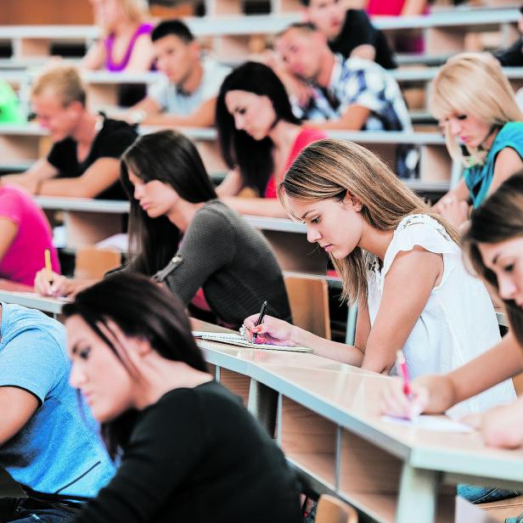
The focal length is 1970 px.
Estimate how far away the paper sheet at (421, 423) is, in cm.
316.7
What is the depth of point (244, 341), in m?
4.98
